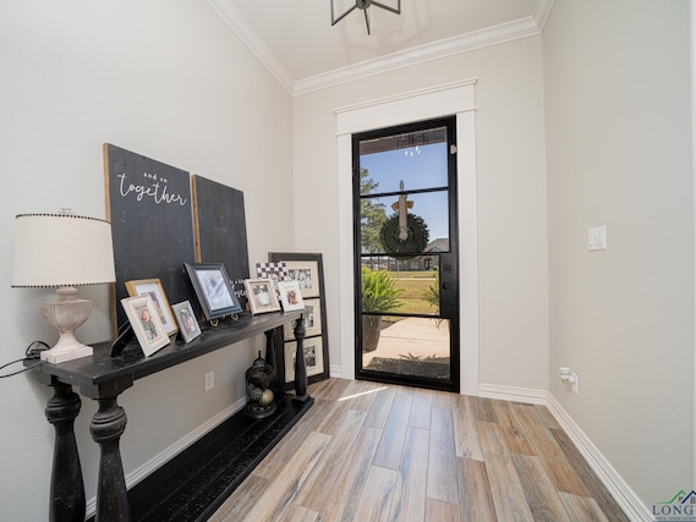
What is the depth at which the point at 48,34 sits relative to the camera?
1.12 m

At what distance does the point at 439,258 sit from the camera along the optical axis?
254 centimetres

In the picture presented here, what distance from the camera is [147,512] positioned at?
1.21m

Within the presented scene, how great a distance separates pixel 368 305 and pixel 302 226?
3.47 ft

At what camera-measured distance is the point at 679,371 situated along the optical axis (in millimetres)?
1042

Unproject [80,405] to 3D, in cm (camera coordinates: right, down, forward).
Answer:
(-103, 55, 105)

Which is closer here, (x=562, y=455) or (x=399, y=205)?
(x=562, y=455)

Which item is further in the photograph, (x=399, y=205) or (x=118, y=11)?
(x=399, y=205)

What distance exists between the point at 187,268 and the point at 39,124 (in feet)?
2.65

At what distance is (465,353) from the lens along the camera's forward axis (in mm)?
2425

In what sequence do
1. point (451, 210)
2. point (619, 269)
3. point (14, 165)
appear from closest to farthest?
point (14, 165) < point (619, 269) < point (451, 210)

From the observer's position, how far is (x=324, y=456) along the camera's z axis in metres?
1.64

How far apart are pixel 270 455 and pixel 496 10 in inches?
138

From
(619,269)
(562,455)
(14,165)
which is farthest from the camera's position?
(562,455)

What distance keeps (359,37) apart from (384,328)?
259 cm

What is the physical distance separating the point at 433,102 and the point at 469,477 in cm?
275

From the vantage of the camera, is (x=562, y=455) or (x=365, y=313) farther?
(x=365, y=313)

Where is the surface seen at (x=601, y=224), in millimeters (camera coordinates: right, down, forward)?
(1344, -195, 1517)

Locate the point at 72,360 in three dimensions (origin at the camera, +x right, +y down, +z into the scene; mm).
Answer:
(-1027, 369, 1016)

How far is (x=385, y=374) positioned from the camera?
8.68 feet

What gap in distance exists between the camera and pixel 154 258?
145 cm

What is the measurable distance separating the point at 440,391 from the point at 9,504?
2528 millimetres

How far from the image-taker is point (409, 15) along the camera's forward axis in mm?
2165
